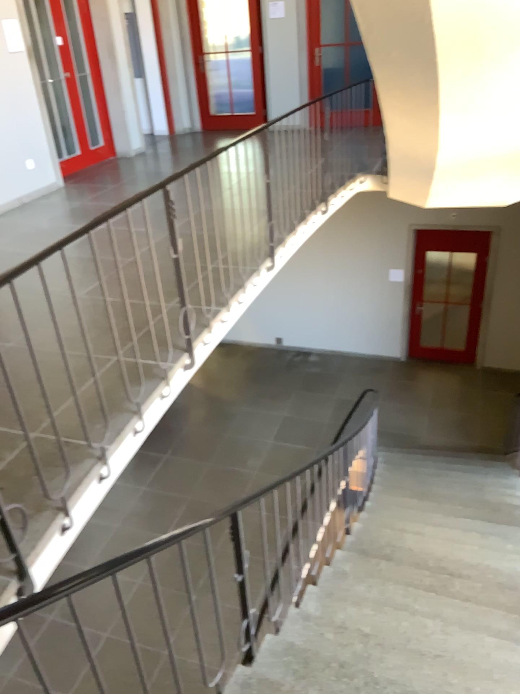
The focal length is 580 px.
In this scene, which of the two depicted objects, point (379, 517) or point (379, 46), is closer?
point (379, 46)

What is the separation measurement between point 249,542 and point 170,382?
910mm

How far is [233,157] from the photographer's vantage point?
3484 mm

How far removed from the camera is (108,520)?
93.0 inches

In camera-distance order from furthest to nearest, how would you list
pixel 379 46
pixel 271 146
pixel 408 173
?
pixel 408 173, pixel 271 146, pixel 379 46

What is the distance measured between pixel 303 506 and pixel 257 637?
659 millimetres

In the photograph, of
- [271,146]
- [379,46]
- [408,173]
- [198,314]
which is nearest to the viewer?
[379,46]

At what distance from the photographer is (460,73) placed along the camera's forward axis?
9.22 ft

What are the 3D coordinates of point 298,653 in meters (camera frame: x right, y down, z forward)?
(0.18, 1.45, 2.69)

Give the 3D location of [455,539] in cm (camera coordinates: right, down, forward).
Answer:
(148, 151, 439)

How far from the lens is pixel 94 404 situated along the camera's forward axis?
2.75 meters

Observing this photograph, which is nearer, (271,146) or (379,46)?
(379,46)

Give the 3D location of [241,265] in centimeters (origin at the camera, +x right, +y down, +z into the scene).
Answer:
(-12, -50, 397)

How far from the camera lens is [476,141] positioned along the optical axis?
375 centimetres

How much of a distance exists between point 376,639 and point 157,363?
1.77 m

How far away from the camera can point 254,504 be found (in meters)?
2.53

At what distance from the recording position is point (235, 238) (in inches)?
143

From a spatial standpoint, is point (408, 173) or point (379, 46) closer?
point (379, 46)

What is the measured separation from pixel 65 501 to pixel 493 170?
11.9ft

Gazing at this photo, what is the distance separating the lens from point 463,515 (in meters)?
4.93

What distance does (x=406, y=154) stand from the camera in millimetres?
4258

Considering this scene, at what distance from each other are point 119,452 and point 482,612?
91.2 inches

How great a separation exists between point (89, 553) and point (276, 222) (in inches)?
106
